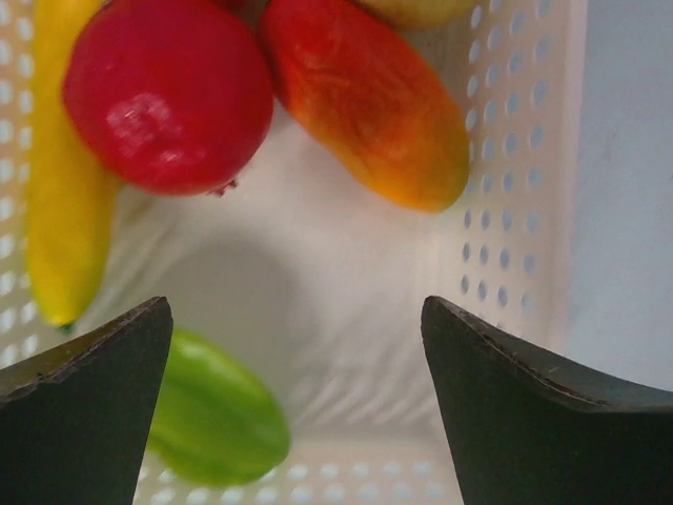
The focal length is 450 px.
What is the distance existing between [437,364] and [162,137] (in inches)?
4.44

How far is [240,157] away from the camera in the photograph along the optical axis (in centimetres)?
16.6

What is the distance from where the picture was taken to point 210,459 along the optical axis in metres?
0.182

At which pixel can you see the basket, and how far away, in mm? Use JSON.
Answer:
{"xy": [521, 158], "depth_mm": 174}

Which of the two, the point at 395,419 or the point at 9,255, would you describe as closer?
the point at 9,255

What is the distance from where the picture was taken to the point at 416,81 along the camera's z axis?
0.576ft

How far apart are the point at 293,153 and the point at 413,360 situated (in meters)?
0.121

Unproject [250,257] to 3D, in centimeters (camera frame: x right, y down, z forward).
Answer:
(-4.2, 0.2, 21.8)

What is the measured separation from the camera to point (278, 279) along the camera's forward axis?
8.69 inches

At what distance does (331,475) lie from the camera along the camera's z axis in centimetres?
23.5

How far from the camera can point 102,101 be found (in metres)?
0.141

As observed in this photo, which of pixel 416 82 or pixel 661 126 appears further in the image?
pixel 661 126

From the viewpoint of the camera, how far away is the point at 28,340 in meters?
0.177

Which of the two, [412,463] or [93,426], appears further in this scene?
[412,463]

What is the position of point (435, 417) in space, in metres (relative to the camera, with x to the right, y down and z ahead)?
(0.051, 0.086, 0.241)

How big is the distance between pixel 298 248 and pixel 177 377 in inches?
3.23

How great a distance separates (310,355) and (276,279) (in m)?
0.042

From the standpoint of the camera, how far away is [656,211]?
0.250 m
